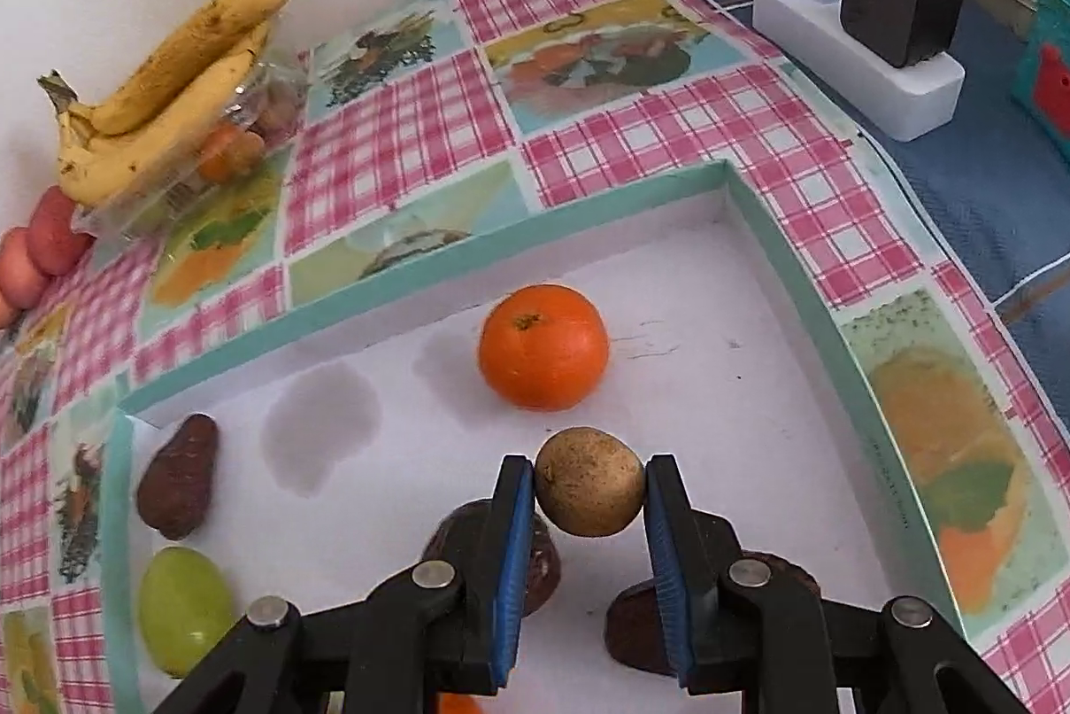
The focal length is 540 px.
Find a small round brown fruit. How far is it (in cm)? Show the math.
Pixel: (587, 473)
Edges: (589, 427), (589, 536)
Size in the image = 536 - 427 = 109 px
True size ≈ 2.3 cm
Distance = focal length × true size / size in the image = 540 × 2.3 / 109 = 11.4 cm
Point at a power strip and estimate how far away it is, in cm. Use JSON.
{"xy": [794, 5], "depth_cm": 21.4}
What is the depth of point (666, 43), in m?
0.245
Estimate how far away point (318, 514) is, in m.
0.169
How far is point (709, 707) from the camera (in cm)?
12.0
